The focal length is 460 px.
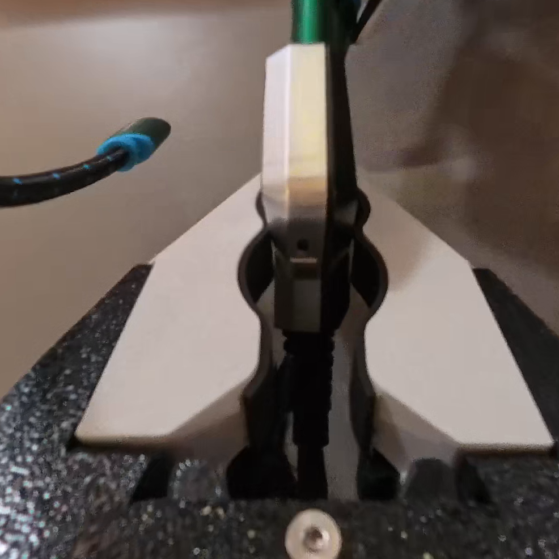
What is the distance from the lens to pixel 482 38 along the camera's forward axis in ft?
0.625

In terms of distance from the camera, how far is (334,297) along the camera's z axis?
109 millimetres

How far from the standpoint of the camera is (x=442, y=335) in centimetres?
8.0

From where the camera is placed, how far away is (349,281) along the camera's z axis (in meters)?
0.115

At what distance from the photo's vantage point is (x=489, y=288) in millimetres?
88

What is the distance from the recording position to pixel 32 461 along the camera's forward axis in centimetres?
6.7

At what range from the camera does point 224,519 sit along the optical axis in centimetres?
5.6

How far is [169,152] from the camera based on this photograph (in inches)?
8.25
